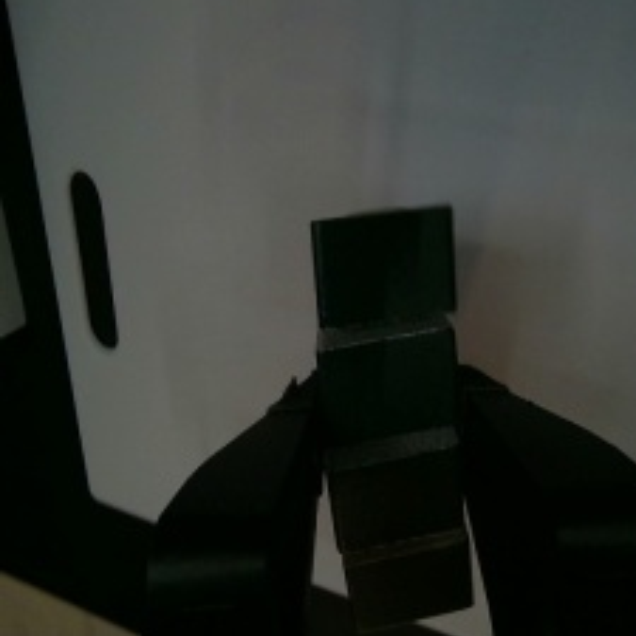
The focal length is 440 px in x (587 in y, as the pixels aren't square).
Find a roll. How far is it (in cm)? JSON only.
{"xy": [391, 399], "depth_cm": 11.4}
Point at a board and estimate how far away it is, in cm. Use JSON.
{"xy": [563, 173], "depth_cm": 17.7}
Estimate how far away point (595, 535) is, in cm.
7.0
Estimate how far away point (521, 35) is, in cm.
16.7
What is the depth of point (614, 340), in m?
0.187
